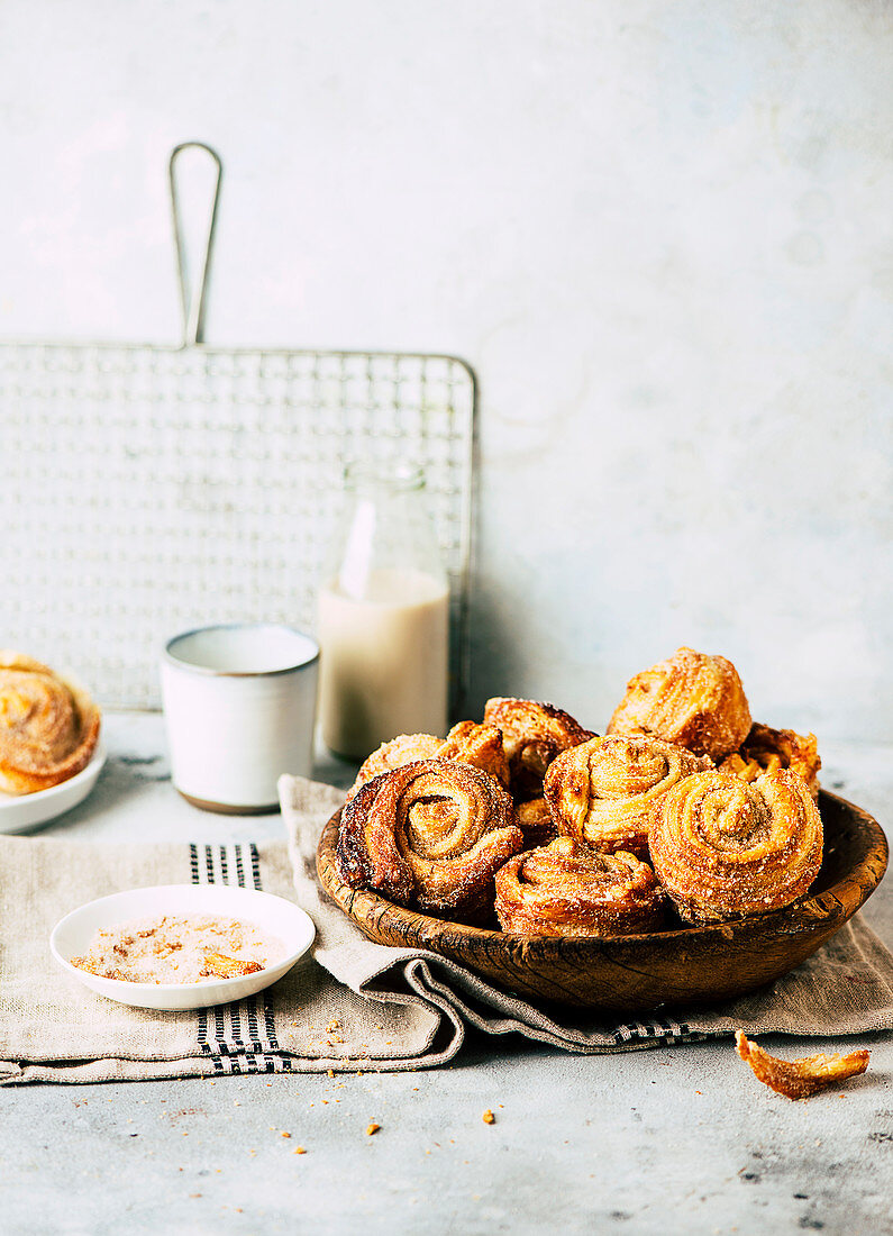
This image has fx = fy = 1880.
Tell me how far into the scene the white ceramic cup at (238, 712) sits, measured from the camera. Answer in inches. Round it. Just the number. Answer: 38
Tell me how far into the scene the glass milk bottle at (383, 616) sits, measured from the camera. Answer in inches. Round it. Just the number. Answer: 40
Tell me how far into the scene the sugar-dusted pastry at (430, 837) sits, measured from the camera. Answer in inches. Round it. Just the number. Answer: 31
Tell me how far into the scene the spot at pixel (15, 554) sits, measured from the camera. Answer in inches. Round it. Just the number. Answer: 45
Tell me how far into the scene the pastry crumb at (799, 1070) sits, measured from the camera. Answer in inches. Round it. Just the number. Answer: 29
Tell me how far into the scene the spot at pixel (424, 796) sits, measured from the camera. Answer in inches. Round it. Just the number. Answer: 31
